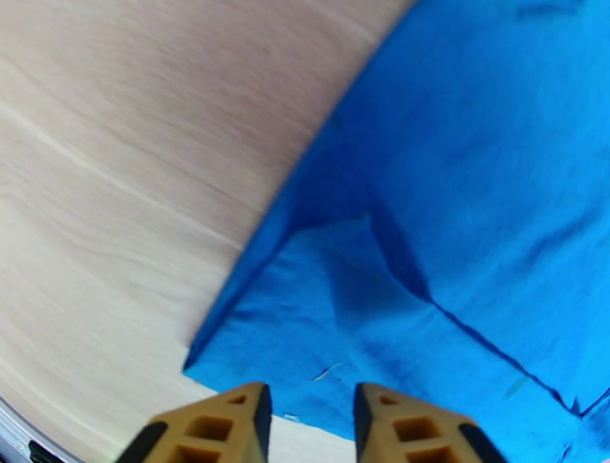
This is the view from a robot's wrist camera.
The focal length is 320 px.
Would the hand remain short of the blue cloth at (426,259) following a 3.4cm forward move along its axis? Yep.
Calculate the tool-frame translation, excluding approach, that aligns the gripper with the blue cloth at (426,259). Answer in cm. right: 4.5, then up: 2.0
